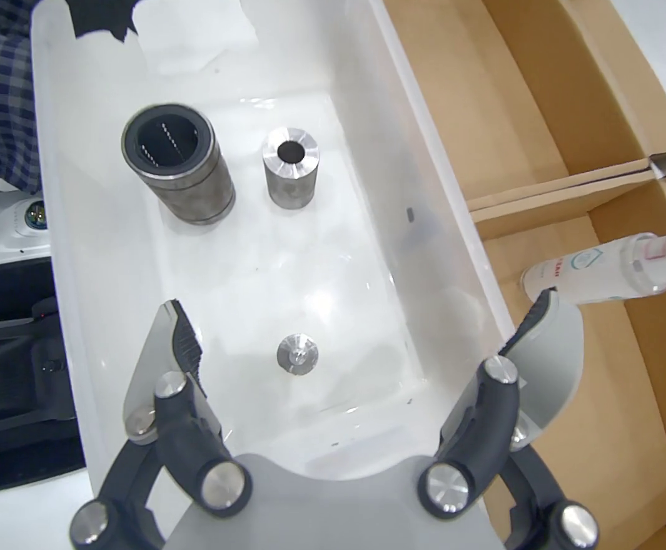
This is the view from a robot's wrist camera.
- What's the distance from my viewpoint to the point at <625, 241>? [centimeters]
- 16.9 centimeters.
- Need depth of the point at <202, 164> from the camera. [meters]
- 0.173 meters.
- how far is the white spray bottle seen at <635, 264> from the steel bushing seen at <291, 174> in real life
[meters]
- 0.218 meters.
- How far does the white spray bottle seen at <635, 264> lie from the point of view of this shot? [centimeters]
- 15.8 centimeters.
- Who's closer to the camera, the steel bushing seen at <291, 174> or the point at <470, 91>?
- The steel bushing seen at <291, 174>.
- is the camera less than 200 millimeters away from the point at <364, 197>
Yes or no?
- No.
